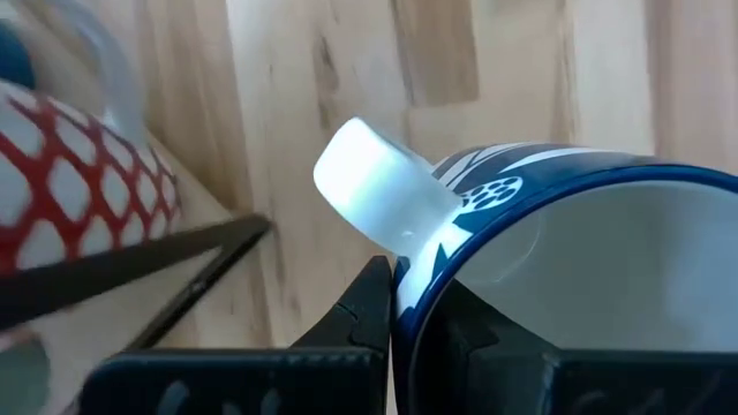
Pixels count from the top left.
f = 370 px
From where the camera sits, does the point at (147, 67) lie nearer than the point at (373, 216)? True or false?
=> false
What's the camera's distance to the point at (197, 134)? Roughly is fine.
=> 21 centimetres
The point at (332, 81) to the point at (572, 125), how far? Roughly is fine.
=> 13 centimetres
What distance separates the point at (373, 216) from the point at (709, 19)? Roughly is fine.
=> 23 centimetres
What is the depth value of the point at (332, 81)? Roughly is fine.
=> 20 centimetres
Camera distance of the point at (709, 19)? Roughly is fine.
=> 19 centimetres
